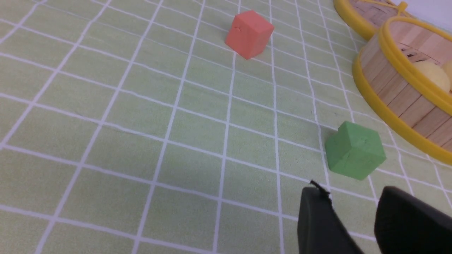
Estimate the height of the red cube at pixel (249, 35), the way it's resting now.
It stands 1.4 inches high.
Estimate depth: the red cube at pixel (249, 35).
13.7 inches or so.
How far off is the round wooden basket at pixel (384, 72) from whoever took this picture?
I'd estimate 14.9 inches.
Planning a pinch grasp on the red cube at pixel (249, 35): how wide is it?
I'd estimate 1.8 inches.
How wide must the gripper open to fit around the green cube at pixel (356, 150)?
2.1 inches
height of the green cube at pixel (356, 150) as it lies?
Its top is 1.4 inches up.
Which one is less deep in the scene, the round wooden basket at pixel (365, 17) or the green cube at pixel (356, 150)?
The green cube is closest.
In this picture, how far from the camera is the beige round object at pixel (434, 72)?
It's roughly 14.6 inches from the lens.
